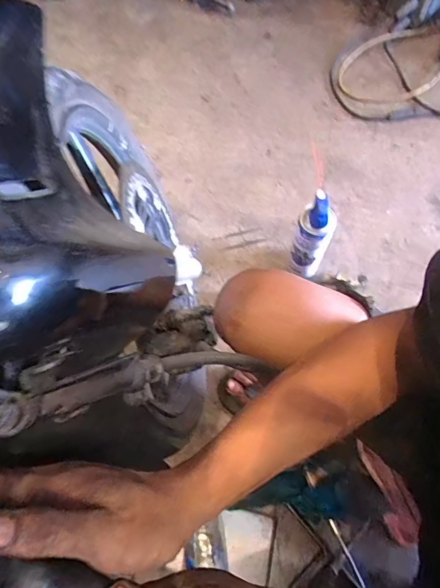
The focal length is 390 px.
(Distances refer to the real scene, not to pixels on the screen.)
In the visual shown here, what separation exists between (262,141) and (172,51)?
19.70 inches

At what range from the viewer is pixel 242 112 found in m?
1.13

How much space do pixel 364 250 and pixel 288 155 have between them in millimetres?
330

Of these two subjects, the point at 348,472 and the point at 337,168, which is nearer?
the point at 348,472

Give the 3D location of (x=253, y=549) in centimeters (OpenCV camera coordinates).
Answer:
(6.2, 46.7, 72.0)

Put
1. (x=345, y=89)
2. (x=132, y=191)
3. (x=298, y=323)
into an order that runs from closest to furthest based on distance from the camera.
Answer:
(x=298, y=323), (x=132, y=191), (x=345, y=89)

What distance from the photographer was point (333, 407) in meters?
0.32

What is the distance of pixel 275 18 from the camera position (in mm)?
1327

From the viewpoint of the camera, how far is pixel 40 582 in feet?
0.64

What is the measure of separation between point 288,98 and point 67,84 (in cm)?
88.2

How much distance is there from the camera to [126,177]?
511 millimetres

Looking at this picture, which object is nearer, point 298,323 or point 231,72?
point 298,323

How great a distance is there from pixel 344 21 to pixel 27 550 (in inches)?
60.52

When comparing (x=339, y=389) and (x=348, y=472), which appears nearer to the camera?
(x=339, y=389)

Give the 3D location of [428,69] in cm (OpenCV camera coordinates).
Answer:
(59.3, -63.8, 112.0)

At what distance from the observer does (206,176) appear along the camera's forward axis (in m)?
1.01

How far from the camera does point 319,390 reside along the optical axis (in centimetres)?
31.7

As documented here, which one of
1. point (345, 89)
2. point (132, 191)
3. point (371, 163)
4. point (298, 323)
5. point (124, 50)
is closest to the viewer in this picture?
point (298, 323)

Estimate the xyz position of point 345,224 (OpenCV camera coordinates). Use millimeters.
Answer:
(298, -164, 930)

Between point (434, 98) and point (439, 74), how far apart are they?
65 mm

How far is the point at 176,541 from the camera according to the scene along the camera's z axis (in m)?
0.24

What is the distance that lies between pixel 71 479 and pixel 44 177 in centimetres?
18.3

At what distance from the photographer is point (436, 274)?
0.30 m
